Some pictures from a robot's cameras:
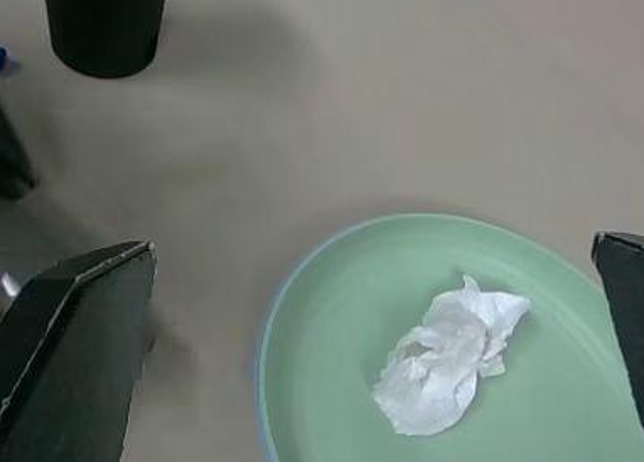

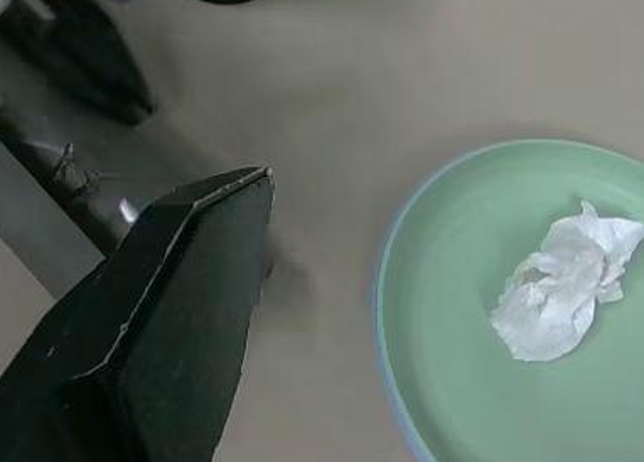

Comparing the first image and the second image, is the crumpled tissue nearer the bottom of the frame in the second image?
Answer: no
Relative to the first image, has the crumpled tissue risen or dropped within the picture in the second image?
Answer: risen
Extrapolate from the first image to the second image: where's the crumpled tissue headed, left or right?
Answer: right
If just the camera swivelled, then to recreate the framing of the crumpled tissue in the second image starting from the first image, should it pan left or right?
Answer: left
